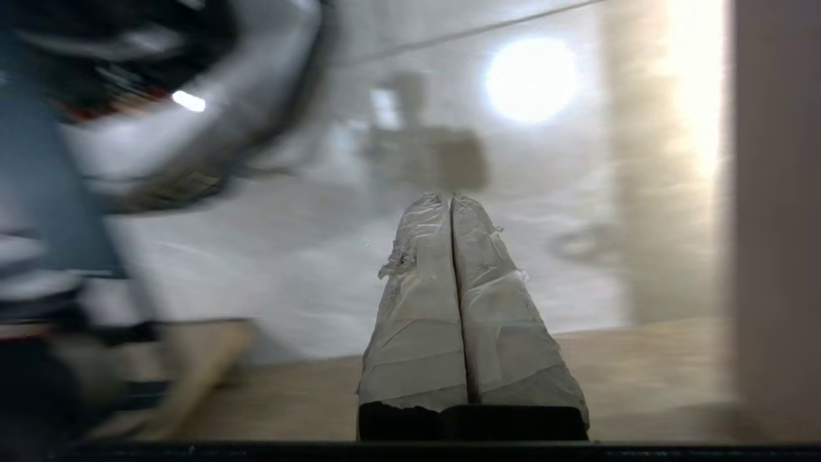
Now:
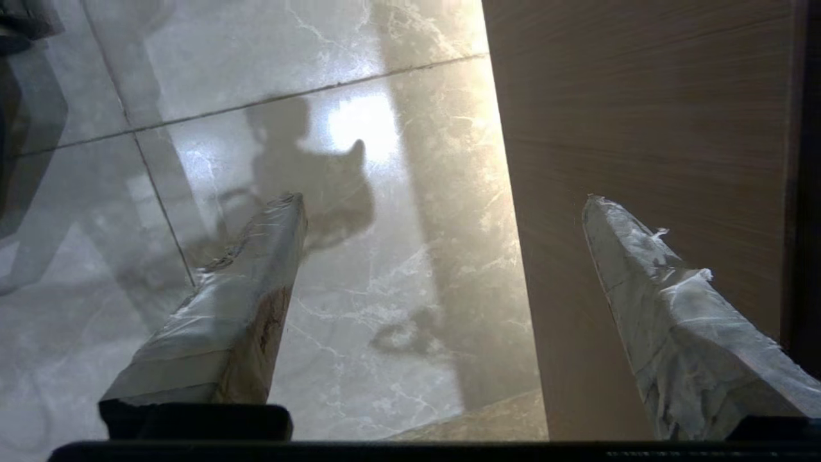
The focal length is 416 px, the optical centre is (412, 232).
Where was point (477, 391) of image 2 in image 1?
[642, 308]
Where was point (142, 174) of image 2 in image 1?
[385, 87]
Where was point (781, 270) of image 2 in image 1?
out of view
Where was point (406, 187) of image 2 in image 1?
[602, 107]
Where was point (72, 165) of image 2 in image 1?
[343, 80]
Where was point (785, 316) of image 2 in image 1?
out of view
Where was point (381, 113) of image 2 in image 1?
[588, 37]
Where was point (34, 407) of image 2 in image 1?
[298, 261]
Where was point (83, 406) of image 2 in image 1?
[327, 265]
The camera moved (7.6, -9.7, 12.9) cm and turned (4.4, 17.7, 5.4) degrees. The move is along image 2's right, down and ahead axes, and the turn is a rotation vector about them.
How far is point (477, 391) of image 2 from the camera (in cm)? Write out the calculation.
Same point in image 1: (642, 308)
Lens distortion: small
Corrected for the turn = (642, 308) rotated by (-4.4, -17.7, -5.4) degrees = (503, 317)
Disparity in y = 317 - 391 = -74 px
Pixels from centre = 317 - 232 = 85 px
Depth = (focal length * move down - pixels from centre * move ahead) / disparity = (416 * (-9.7) - 85 * 12.9) / (-74) = (-4035.2 - 1096.5) / (-74) = -5131.7 / (-74) = 69.3 cm
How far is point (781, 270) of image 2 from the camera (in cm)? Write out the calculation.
Same point in image 1: out of view, so can't triangulate
Depth by eye: about 15.7 cm
